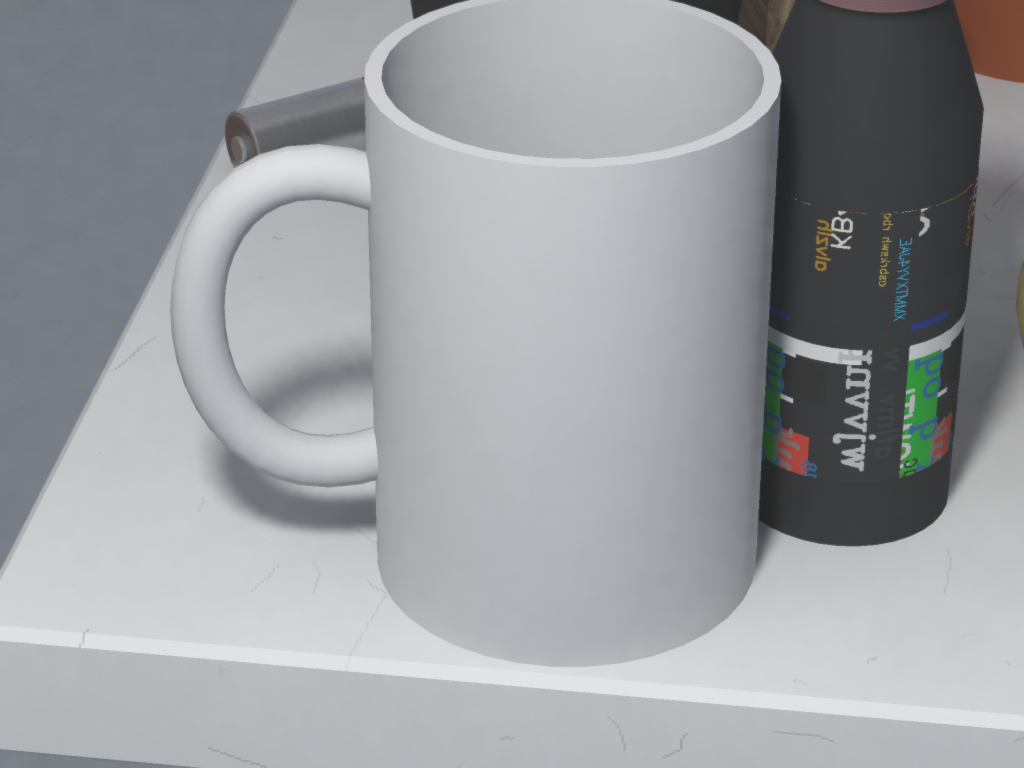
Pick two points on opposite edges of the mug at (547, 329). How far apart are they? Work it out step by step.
Real size ≈ 10.9 cm
Opposite edges: (170, 310), (767, 341)
Size in the image = sqrt((767 - 170)^2 + (341 - 310)^2) = 598 px
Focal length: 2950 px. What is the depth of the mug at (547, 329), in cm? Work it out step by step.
Distance = focal length * real size / size in the image = 2950 * 10.9 / 598 = 53.8 cm
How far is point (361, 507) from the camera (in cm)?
59.0
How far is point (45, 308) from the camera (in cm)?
233.9
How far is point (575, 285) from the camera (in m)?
0.503
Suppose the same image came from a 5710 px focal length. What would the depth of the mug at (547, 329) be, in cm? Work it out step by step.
Distance = focal length * real size / size in the image = 5710 * 10.9 / 598 = 104.1 cm
